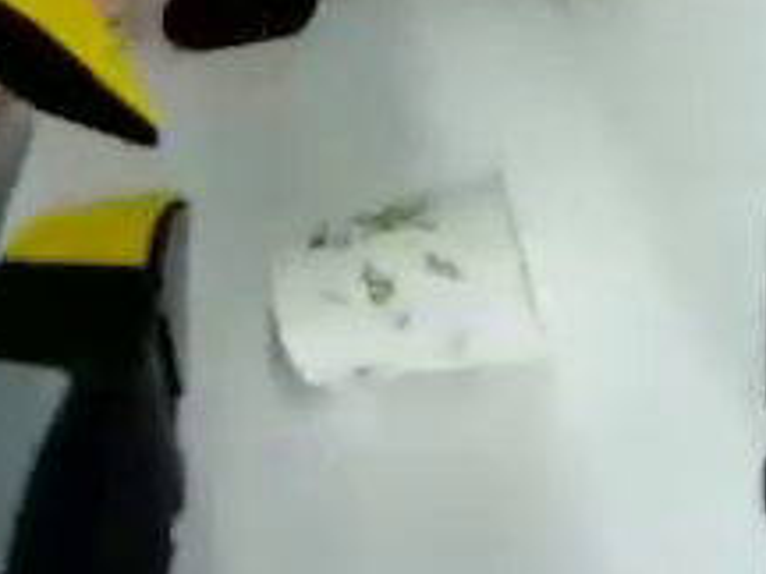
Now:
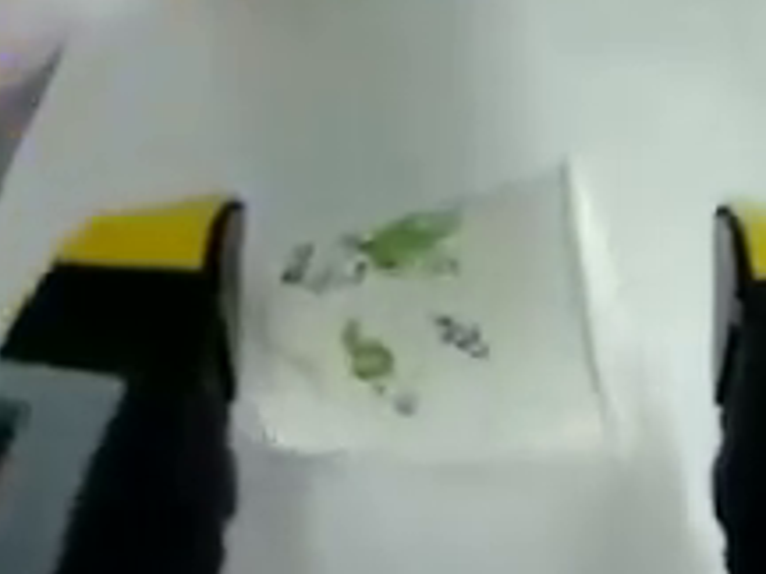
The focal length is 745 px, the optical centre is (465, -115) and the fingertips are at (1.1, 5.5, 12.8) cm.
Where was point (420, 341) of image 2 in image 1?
[415, 272]
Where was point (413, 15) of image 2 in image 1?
[349, 81]
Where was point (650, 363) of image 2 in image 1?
[563, 318]
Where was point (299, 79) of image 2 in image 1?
[264, 127]
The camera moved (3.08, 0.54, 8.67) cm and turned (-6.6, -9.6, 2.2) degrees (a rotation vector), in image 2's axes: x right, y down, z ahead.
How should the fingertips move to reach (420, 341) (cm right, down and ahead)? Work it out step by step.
Same point in image 1: (415, 272)
Lens distortion: significant, but it mostly cancels in the depth
Corrected for the turn = (415, 272) rotated by (6.6, 9.6, -2.2) degrees = (552, 169)
Disparity in y = 169 − 341 = -172 px
Pixels from centre = 169 − (-115) = 284 px
Depth = (focal length × move down − pixels from centre × move ahead) ÷ disparity = (745 × 0.54 − 284 × 8.67) ÷ (-172) = (402.3 − 2462.28) ÷ (-172) = -2059.98 ÷ (-172) = 12.0 cm
Right of the camera ≈ -0.9 cm
Down from the camera ≈ 8.5 cm
Offset = (right, down, depth) − fingertips = (-0.9, 8.5, 12.0) − (1.1, 5.5, 12.8) = (-2.0, 3.0, -0.8) cm
Between the fingers? no
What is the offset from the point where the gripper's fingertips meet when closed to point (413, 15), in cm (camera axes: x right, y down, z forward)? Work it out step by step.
Same point in image 1: (349, 81)
Lens distortion: small
Corrected for the turn = (349, 81) rotated by (6.6, 9.6, -2.2) degrees = (482, -8)
Disparity in x = 482 − 413 = 69 px
Pixels from centre = 482 − 465 = 17 px
Depth = (focal length × move right − pixels from centre × move ahead) ÷ disparity = (745 × 3.08 − 17 × 8.67) ÷ 69 = (2294.6 − 147.39) ÷ 69 = 2147.21 ÷ 69 = 31.1 cm
Right of the camera = (x − centre x) × depth ÷ focal length = (413 − 465) × 31.1 ÷ 745 = -2.2 cm
Down from the camera = (y − centre y) × depth ÷ focal length = (15 − (-115)) × 31.1 ÷ 745 = 5.4 cm
Offset = (right, down, depth) − fingertips = (-2.2, 5.4, 31.1) − (1.1, 5.5, 12.8) = (-3.3, -0.1, 18.3) cm
Between the fingers? no
